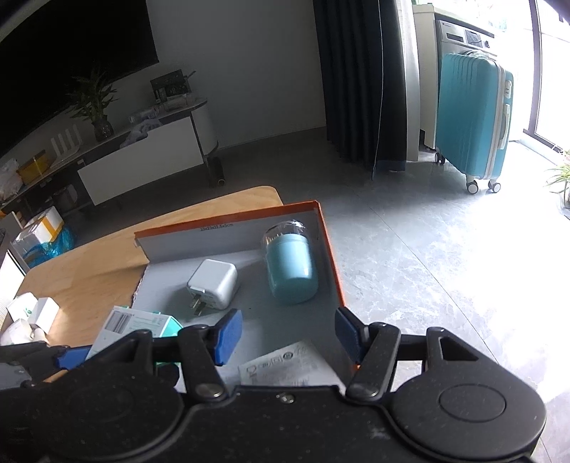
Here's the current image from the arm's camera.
**Give the depth of the white power adapter box at 288,365 relative to the camera. I need it in centimeters. Digits only.**
16.8

**Work out how far the spot at pixel 354,168 is from the camera's viewpoint. I need it in centimeters. Digits only.**
122.4

**I need to know which of the spot at pixel 345,205 and the spot at pixel 425,164 is farther from the camera.**
spot at pixel 425,164

**Distance of the spot at pixel 154,203 from camera < 67 cm? (yes/no)**
no

**depth of the spot at pixel 94,151
I need it in centimeters. Digits only.**
97.3

**Tell which is farther away: the spot at pixel 370,114 or the spot at pixel 378,352.**
spot at pixel 370,114

**Judging from the image, how far is the spot at pixel 378,352 from the white power adapter box at 288,365 in centimeters? Digits only.**
10.8

**What's the spatial distance between the spot at pixel 425,164 and the spot at pixel 370,114 in centimeters? Digits only.**
44.0

